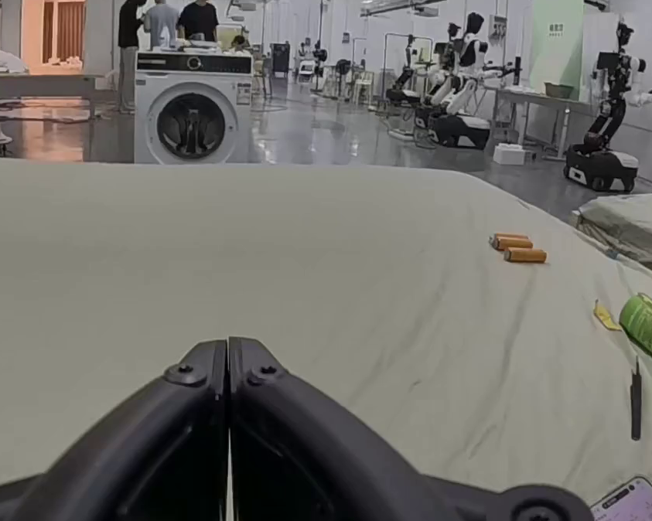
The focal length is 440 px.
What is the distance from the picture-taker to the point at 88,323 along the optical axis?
414 mm

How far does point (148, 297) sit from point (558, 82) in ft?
18.160

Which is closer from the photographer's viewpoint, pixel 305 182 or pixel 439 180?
pixel 305 182

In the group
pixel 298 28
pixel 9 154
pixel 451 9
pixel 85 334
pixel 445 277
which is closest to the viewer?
pixel 85 334

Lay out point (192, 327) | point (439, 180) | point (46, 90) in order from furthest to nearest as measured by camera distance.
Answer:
1. point (46, 90)
2. point (439, 180)
3. point (192, 327)

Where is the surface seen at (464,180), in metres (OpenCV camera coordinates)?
(0.376, -0.199, 1.146)

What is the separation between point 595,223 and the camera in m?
1.493

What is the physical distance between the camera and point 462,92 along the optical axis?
186.69 inches

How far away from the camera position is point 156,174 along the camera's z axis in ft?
2.997

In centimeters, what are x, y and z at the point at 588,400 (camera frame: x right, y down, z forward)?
(26.3, 15.1, 38.8)

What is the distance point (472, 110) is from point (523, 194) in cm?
269.1

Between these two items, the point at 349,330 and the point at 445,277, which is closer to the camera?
the point at 349,330

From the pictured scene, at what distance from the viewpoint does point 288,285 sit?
55.3cm

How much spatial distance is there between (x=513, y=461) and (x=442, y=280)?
313mm

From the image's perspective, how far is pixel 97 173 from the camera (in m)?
0.864

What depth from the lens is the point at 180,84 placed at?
1909 millimetres

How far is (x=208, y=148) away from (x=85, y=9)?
213.11 inches

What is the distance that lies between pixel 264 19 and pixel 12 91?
21.021 feet

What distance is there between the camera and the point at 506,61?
651.5 cm

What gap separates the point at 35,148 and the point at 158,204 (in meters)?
3.299

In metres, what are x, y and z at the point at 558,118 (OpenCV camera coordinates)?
(3.073, -1.616, 5.049)

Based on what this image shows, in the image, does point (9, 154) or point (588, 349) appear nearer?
point (588, 349)

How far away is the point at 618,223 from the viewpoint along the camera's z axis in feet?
4.543
